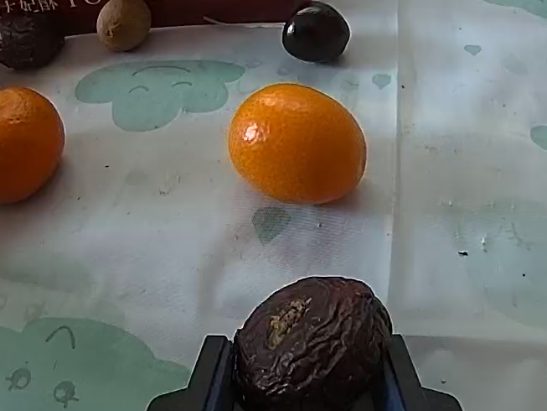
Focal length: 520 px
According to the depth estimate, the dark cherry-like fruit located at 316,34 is 7.5 in from the camera.
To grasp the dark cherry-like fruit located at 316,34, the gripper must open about 1.0 in.
